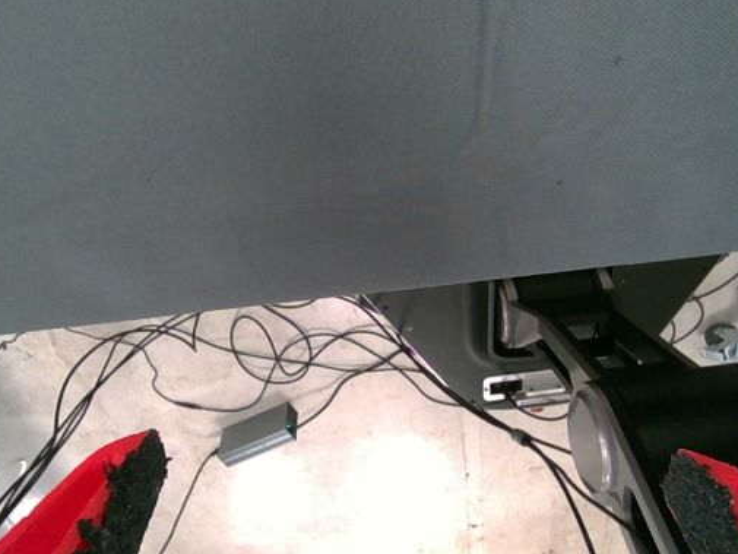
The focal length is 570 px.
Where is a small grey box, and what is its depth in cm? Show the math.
Pixel: (265, 430)
Edges: (219, 449), (298, 418)
Size in pixels = √((298 − 219)² + (449 − 418)²) = 85 px
Physical size ≈ 21.3 cm
Distance from the camera = focal length × physical size / size in pixels = 570 × 21.3 / 85 = 142.8 cm
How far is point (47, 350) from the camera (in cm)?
131.0
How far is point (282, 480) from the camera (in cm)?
159.5
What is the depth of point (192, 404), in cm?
142.0
